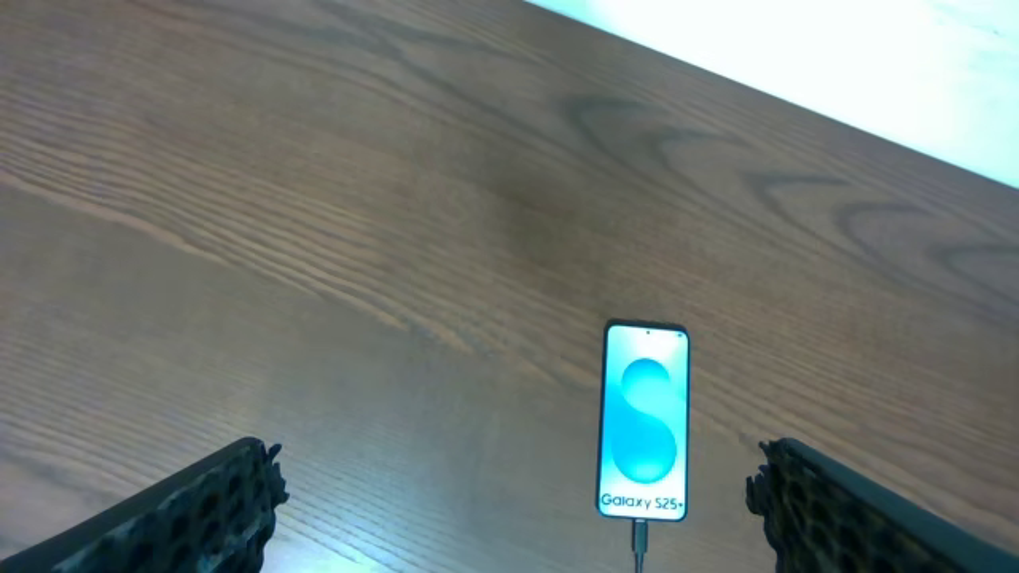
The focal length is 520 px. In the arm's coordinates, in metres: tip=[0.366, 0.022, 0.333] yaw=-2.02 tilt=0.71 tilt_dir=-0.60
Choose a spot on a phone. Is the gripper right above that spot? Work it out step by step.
Phone: at (645, 358)
Spot straight below the gripper: (456, 429)
Gap right in the image: about 0.158 m
Gap up in the image: about 0.061 m
Image right, in the arm's axes = (cos(yaw), sin(yaw)) = (cos(-2.02), sin(-2.02)) = (-0.434, -0.901)
Image up, in the arm's axes = (-sin(yaw), cos(yaw)) = (0.901, -0.434)
Move = gap right * image right + gap up * image up = 0.158 * (-0.434, -0.901) + 0.061 * (0.901, -0.434) = (-0.014, -0.169) m
Goal = tip + move = (0.366, 0.022) + (-0.014, -0.169) = (0.352, -0.147) m
Distance to move = sqrt((-0.014)^2 + (-0.169)^2) = 0.170 m
Lined up (within 0.02 m)? 0.170 >= 0.02, so no
